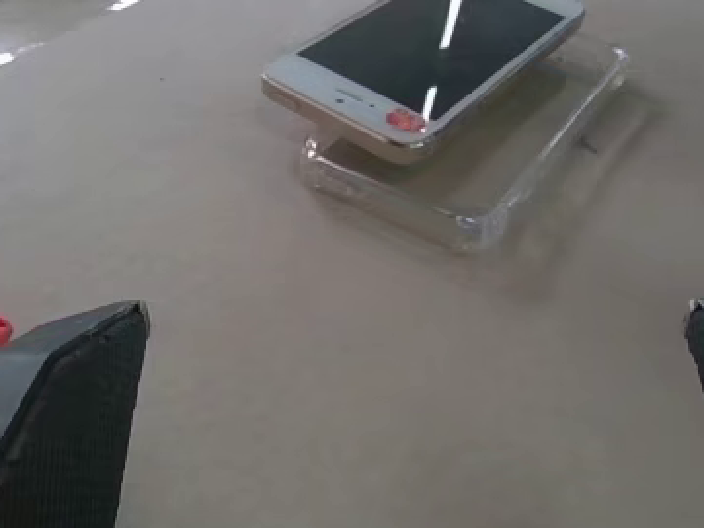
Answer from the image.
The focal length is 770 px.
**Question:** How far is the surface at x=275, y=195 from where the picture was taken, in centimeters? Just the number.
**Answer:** 20.8

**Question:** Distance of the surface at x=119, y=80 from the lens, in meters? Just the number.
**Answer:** 0.240

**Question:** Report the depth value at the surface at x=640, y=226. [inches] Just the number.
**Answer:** 8.2

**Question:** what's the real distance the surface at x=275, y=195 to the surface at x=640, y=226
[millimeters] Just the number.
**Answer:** 99

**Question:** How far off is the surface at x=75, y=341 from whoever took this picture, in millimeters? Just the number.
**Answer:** 80

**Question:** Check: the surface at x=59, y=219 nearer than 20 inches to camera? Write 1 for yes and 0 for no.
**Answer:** 1

